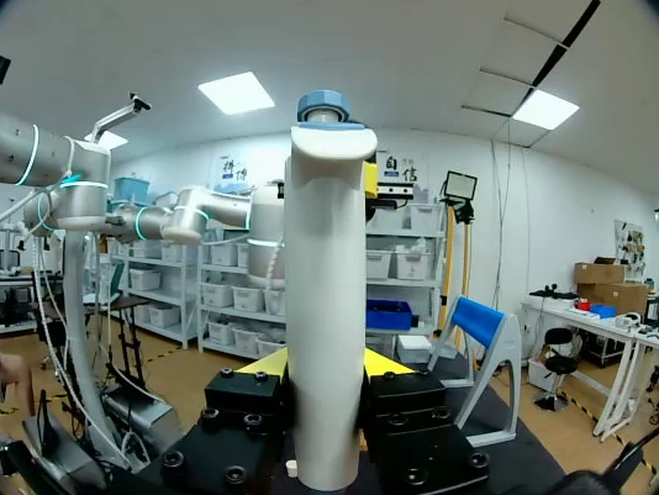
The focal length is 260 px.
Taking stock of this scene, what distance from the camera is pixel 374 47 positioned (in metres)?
1.483

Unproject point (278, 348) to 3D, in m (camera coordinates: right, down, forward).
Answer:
(-0.440, 0.866, 2.089)

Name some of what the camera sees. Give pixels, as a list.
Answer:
- white pipette (325, 325)

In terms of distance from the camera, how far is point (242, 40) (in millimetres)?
1390

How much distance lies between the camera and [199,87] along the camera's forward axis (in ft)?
6.152

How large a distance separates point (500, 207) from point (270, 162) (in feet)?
9.022

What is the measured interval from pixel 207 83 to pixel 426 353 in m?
2.577

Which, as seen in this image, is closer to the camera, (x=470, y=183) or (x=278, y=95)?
(x=470, y=183)

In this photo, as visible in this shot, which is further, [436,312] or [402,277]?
[436,312]

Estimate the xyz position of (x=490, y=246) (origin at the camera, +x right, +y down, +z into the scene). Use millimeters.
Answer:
(1777, -26, 2484)

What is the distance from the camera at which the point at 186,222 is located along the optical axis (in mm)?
714

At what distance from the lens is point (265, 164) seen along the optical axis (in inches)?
117.02

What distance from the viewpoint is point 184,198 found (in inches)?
28.51

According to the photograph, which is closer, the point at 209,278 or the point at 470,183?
the point at 470,183

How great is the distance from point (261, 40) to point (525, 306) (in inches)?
132.49

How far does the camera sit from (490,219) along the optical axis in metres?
2.502

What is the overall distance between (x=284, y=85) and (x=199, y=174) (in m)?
1.808

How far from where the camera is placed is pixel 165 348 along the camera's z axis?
2298 millimetres
